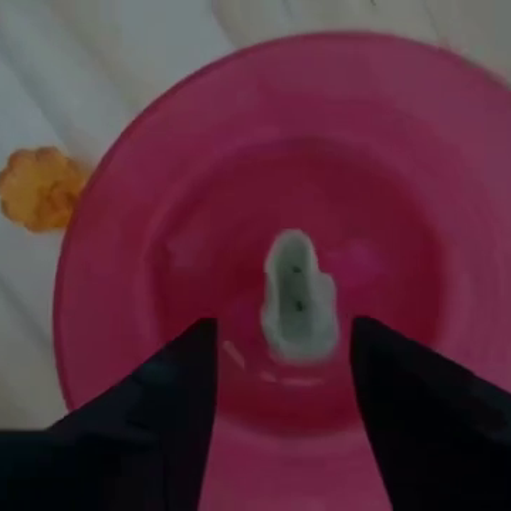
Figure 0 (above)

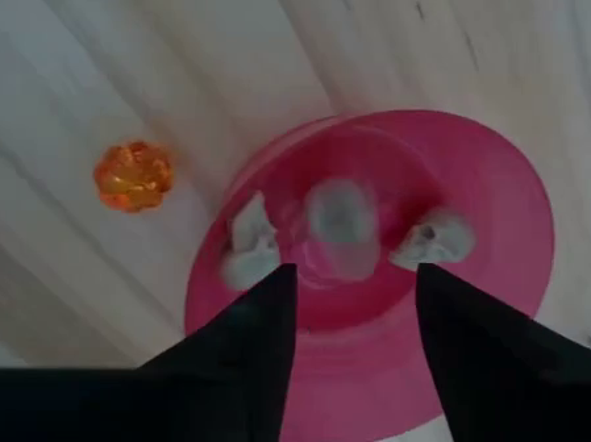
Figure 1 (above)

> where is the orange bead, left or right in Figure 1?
left
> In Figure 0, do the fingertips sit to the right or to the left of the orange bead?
right
